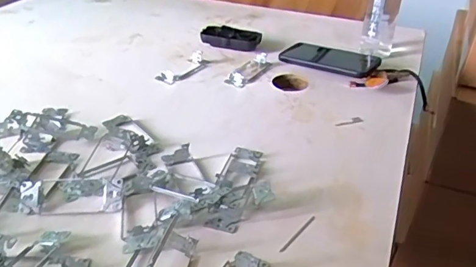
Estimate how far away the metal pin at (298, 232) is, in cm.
45.5
